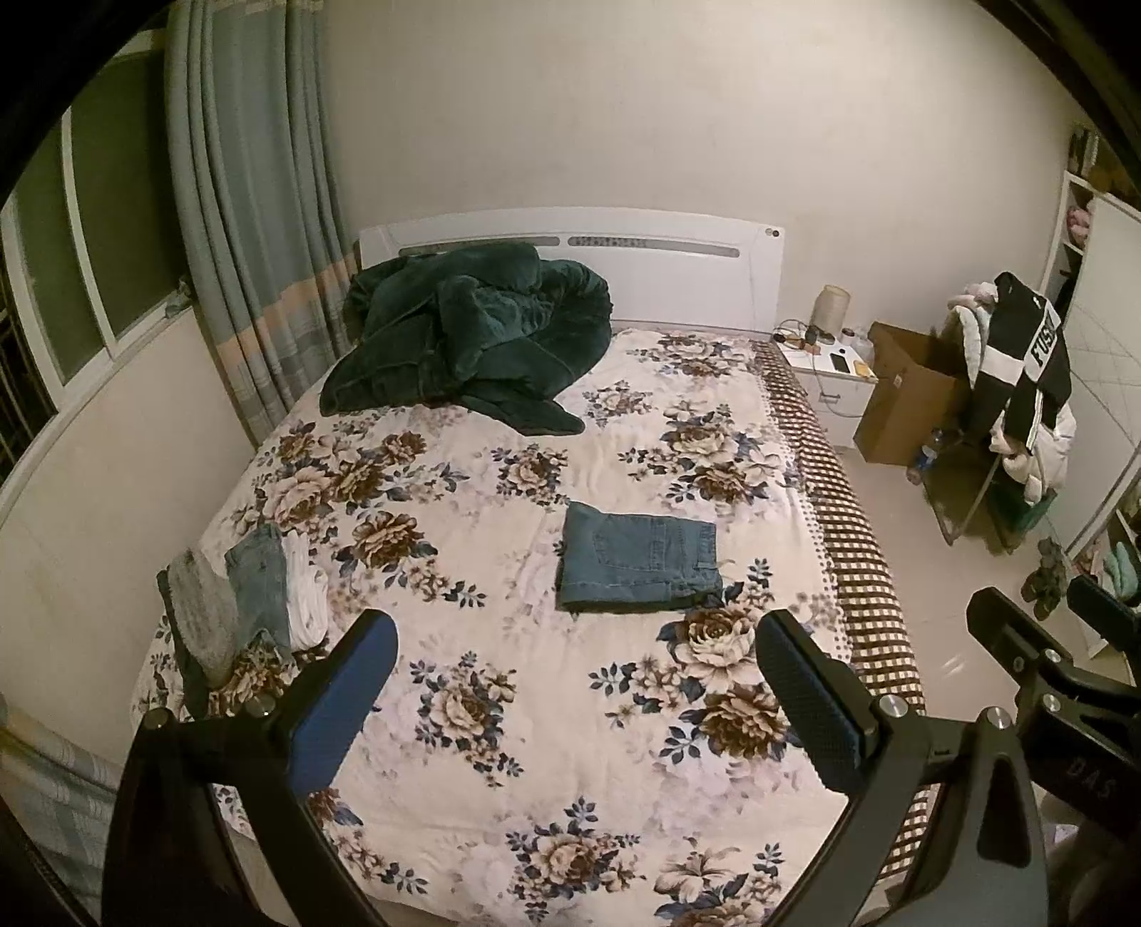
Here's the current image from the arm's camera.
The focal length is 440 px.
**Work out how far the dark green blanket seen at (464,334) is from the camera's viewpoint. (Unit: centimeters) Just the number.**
114.6

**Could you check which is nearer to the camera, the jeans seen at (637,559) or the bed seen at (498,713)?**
bed

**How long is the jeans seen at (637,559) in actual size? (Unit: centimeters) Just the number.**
31.6

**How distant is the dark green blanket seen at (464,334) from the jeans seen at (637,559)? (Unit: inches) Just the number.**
30.5

